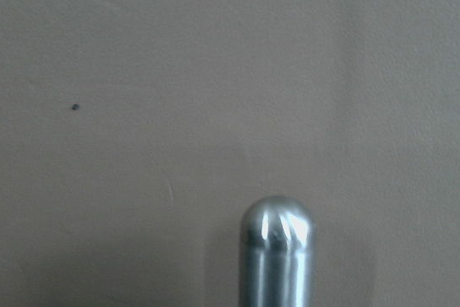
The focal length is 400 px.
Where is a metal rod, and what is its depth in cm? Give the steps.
Position in the image: (275, 259)
Endpoints: (240, 289), (310, 290)
Apparent size = √((310 - 240)² + (290 - 289)²) = 70 px
True size ≈ 2.8 cm
Depth = focal length · true size / apparent size = 400 · 2.8 / 70 = 16.0 cm
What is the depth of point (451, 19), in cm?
12.6
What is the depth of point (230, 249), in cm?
16.2
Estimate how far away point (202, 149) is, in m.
0.151
